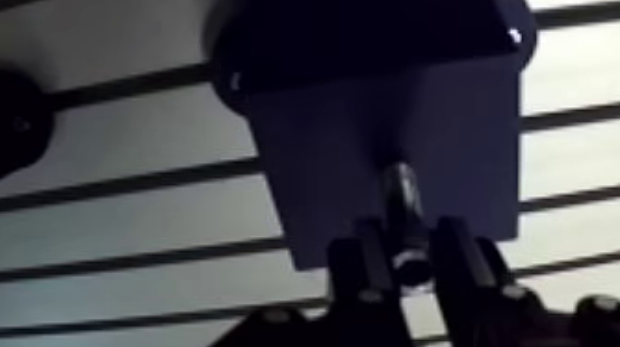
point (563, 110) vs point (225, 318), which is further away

point (225, 318)

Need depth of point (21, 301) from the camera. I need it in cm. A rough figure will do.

36

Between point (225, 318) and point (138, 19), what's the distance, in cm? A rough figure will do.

18

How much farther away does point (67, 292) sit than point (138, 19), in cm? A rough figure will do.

11

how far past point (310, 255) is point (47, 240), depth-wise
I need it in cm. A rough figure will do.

10

